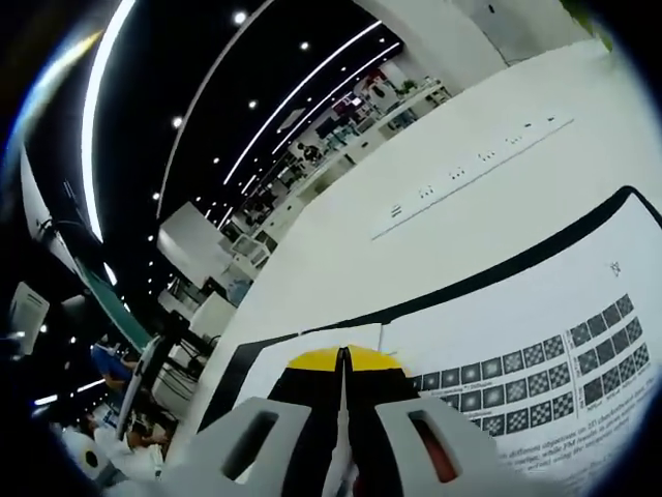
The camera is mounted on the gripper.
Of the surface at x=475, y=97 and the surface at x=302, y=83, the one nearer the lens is the surface at x=475, y=97.
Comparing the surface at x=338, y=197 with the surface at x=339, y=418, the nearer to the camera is the surface at x=339, y=418.
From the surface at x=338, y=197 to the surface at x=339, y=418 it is 0.564 metres.
